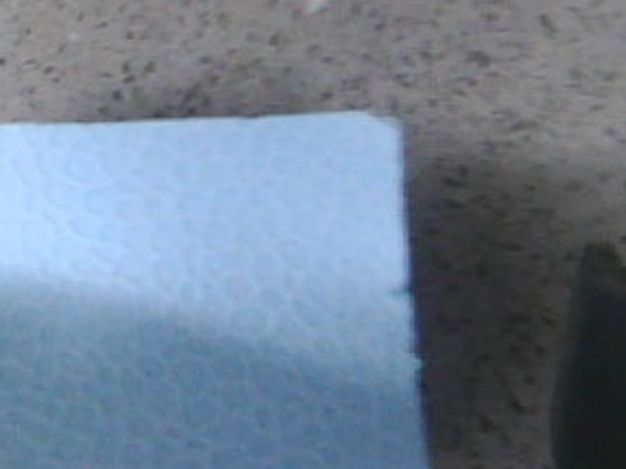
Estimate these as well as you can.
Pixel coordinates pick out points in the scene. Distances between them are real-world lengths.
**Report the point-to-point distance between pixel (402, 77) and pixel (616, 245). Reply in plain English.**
Roughly 0.049 m in a straight line.

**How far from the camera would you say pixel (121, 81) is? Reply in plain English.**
I'd estimate 0.203 m.

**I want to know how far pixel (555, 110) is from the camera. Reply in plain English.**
Roughly 0.210 m.

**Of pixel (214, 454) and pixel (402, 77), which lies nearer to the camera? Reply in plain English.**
pixel (214, 454)

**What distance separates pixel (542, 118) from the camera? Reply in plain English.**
0.209 m or so.

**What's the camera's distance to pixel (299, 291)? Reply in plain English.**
Close to 0.140 m.

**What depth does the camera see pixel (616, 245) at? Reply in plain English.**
Around 0.208 m.

